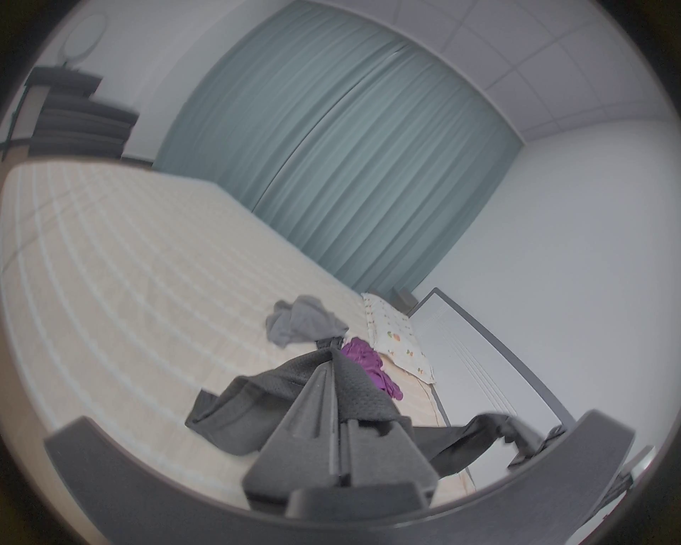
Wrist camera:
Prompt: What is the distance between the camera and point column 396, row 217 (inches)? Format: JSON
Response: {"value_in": 62.1}

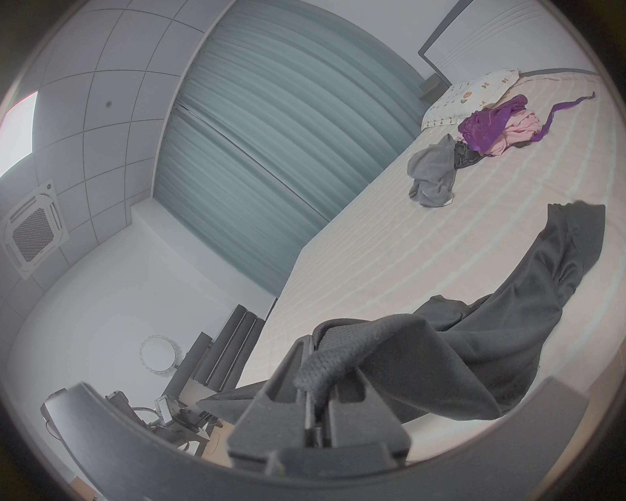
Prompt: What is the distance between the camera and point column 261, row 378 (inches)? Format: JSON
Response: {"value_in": 22.1}

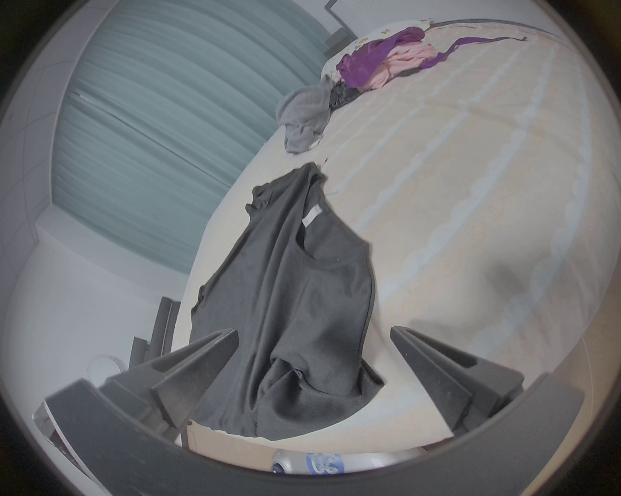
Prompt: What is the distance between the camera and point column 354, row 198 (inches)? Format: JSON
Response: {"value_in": 7.7}

